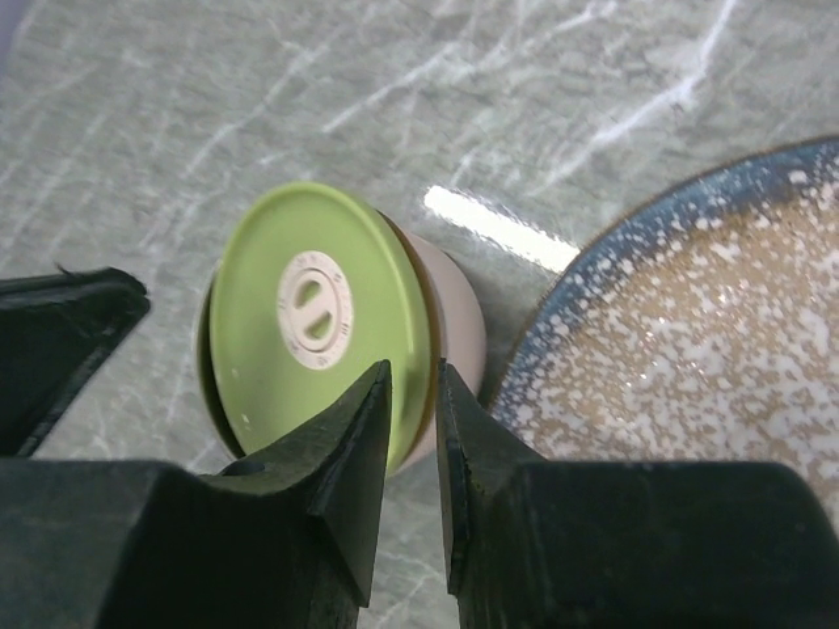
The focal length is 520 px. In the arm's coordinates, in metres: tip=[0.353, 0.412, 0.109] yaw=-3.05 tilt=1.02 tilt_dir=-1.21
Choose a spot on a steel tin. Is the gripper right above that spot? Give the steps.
Steel tin: pixel (454, 319)
Going straight down, the gripper lands at: (419, 374)
Error right in the picture ~ -0.001 m
Error up in the picture ~ 0.019 m
Picture right, in the arm's axes = (cos(yaw), sin(yaw)) = (cos(-3.05), sin(-3.05)) = (-0.996, -0.091)
Picture up, in the arm's axes = (-sin(yaw), cos(yaw)) = (0.091, -0.996)
Move = error right * picture right + error up * picture up = -0.001 * (-0.996, -0.091) + 0.019 * (0.091, -0.996) = (0.003, -0.019) m
Target = tip + move = (0.353, 0.412) + (0.003, -0.019) = (0.356, 0.393) m
Distance to move = sqrt(0.003**2 + (-0.019)**2) = 0.019 m
Lined up (within 0.02 m)? 0.019 < 0.02, so yes
